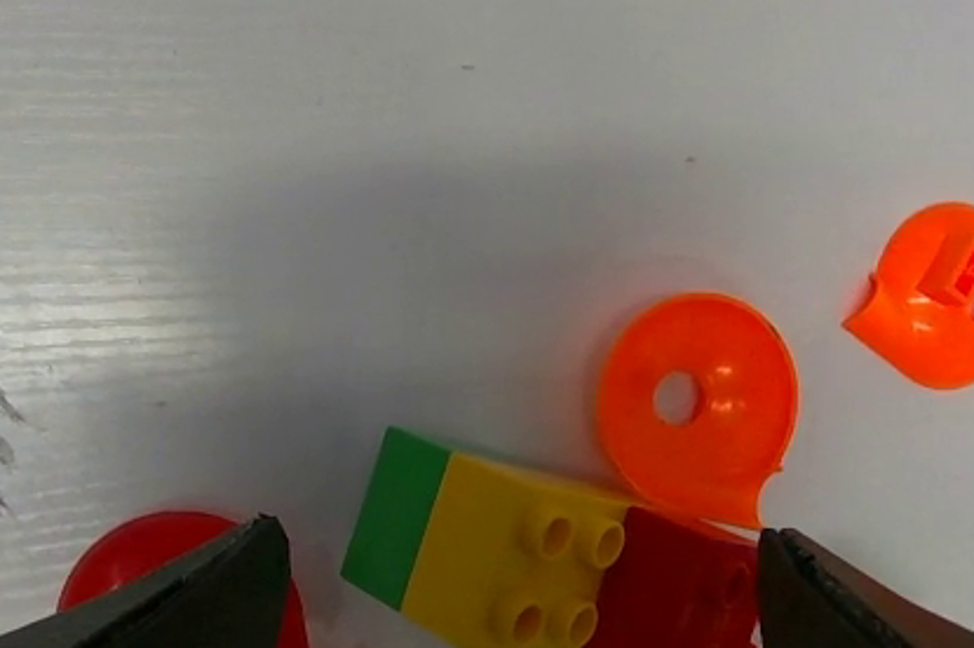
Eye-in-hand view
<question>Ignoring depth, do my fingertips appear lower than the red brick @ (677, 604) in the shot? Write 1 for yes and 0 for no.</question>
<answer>0</answer>
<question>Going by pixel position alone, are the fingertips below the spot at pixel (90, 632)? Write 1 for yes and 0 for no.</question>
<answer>0</answer>
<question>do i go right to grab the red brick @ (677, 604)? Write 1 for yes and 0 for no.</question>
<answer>1</answer>
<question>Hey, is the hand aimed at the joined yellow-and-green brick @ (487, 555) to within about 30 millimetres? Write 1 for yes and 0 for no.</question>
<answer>1</answer>
